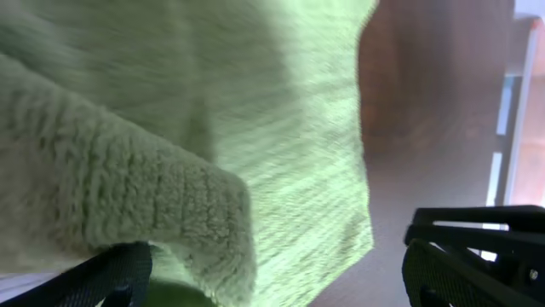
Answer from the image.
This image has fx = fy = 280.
- What tool-frame translation puts the tip on the cloth at [281, 111]?
- right 0.5 centimeters, up 1.8 centimeters, forward 10.3 centimeters
